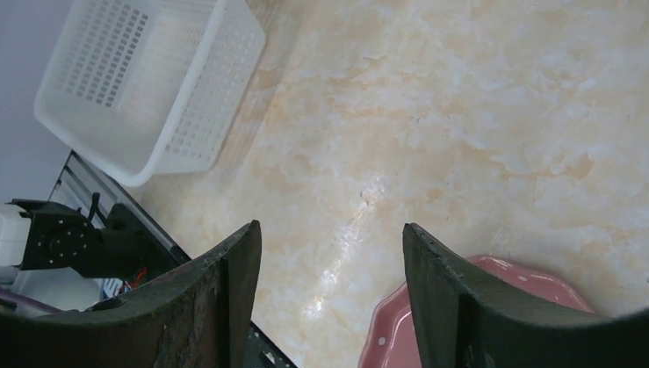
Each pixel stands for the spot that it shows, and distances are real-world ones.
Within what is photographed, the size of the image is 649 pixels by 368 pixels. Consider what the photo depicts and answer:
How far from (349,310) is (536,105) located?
0.240 metres

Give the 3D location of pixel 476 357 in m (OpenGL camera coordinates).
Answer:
(0.029, -0.033, -0.071)

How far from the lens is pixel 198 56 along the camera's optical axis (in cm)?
38.3

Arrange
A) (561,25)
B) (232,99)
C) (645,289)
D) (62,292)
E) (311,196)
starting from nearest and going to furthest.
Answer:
(645,289) < (561,25) < (311,196) < (232,99) < (62,292)

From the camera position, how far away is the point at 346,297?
35.8 centimetres

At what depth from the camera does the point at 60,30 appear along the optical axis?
617mm

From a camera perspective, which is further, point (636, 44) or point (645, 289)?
point (636, 44)

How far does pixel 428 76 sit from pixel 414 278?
0.273 metres

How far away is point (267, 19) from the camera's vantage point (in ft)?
1.626

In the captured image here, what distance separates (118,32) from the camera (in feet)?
1.953

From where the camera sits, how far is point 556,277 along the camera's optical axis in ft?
0.825

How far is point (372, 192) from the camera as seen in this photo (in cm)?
36.4

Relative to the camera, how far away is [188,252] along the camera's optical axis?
1.605 ft

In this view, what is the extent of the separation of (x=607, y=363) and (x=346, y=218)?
334mm

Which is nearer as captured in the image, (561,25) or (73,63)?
(561,25)

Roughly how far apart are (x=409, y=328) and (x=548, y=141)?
18.7 centimetres

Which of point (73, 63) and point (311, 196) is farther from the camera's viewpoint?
point (73, 63)

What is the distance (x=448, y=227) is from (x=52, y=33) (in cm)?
67.1

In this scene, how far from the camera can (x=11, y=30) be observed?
578 mm

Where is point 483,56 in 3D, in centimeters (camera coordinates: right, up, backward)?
(14.2, 11.4, -33.0)

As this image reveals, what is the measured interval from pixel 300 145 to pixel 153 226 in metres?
0.262

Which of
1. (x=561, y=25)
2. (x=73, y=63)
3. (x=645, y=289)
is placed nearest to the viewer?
(x=645, y=289)

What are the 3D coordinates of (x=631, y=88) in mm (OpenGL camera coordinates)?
(226, 70, -264)
